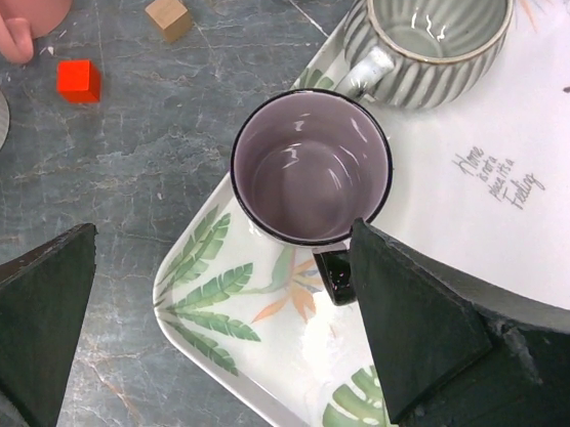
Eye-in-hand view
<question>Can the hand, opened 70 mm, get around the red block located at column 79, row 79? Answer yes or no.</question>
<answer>Yes</answer>
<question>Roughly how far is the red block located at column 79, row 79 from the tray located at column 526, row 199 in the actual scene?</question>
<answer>Roughly 340 mm</answer>
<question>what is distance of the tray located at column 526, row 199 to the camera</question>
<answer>Roughly 316 mm</answer>
